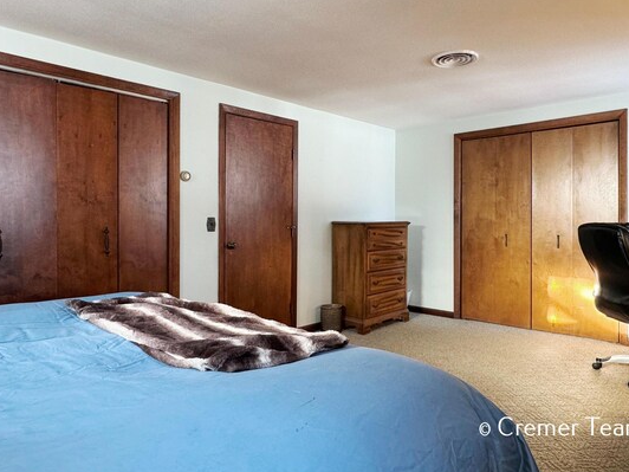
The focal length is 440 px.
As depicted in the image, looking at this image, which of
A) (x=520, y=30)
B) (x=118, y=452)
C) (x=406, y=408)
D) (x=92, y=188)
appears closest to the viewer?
(x=118, y=452)

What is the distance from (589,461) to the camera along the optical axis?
206 cm

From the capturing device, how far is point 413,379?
1.16 meters

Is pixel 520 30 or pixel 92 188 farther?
pixel 92 188

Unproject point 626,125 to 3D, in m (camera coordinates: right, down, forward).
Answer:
(2.75, -0.97, 3.78)

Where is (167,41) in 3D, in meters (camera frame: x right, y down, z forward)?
(-0.93, -1.23, 2.79)

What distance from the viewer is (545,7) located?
2.21 m

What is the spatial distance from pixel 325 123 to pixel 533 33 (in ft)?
7.84

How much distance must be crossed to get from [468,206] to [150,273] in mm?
3368

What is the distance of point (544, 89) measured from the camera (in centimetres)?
370

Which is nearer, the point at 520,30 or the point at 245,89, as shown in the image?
the point at 520,30

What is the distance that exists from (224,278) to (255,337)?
7.84 feet

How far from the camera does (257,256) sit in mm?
3995

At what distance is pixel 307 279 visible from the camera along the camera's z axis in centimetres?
448

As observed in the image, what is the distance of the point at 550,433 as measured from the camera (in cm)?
231

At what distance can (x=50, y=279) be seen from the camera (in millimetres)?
2871

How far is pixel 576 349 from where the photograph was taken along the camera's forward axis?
3.77 meters

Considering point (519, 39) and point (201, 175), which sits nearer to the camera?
point (519, 39)

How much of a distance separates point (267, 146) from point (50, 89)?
1.75 meters

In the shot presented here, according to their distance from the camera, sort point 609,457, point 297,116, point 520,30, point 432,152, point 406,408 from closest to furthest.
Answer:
point 406,408, point 609,457, point 520,30, point 297,116, point 432,152

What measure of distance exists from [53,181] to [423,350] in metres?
3.05

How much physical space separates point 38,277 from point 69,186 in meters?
0.60

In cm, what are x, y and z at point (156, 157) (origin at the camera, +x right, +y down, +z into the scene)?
(-118, -58, 332)
